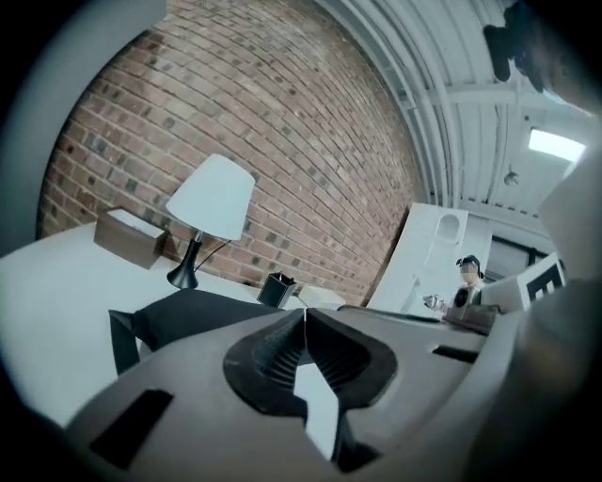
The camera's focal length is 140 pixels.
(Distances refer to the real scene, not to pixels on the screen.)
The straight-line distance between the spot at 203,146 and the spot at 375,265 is 55 inches.
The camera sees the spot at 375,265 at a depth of 47 inches.
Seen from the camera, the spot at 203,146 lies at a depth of 14 inches.
